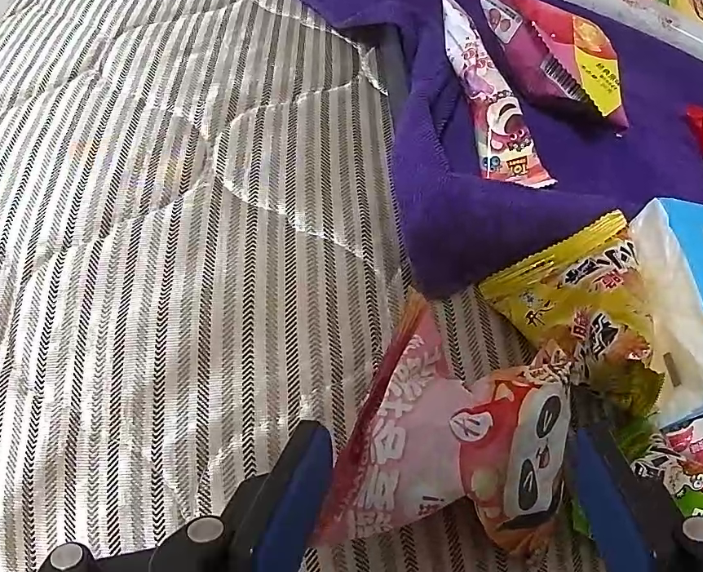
Say the depth of the point at column 391, row 88. Tell me briefly.
=> The z-distance from the camera to the point at column 391, row 88 is 25.2 centimeters.
Say the depth of the point at column 302, row 125. Tell me briefly.
=> The z-distance from the camera to the point at column 302, row 125 is 23.3 centimeters.
Say the depth of the point at column 609, row 275. Tell me briefly.
=> The z-distance from the camera to the point at column 609, row 275 is 16.9 centimeters.
Say the depth of the point at column 680, row 375. Tell me briefly.
=> The z-distance from the camera to the point at column 680, row 375 is 16.2 centimeters.
Say the depth of the point at column 263, row 27. Tell me briefly.
=> The z-distance from the camera to the point at column 263, row 27 is 26.7 centimeters.
Say the depth of the point at column 576, row 120. Tell me briefly.
=> The z-distance from the camera to the point at column 576, row 120 is 26.8 centimeters.
